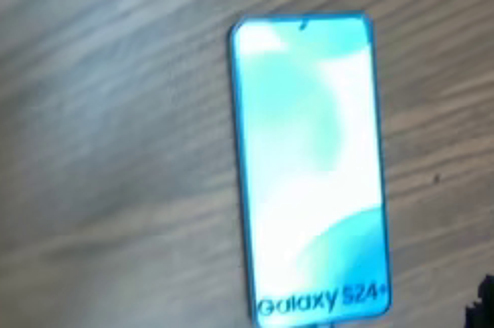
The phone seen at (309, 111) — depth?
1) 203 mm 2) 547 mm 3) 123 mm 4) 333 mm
4
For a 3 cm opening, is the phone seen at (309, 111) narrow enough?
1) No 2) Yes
1
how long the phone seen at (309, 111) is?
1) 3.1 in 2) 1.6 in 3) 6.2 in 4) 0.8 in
3
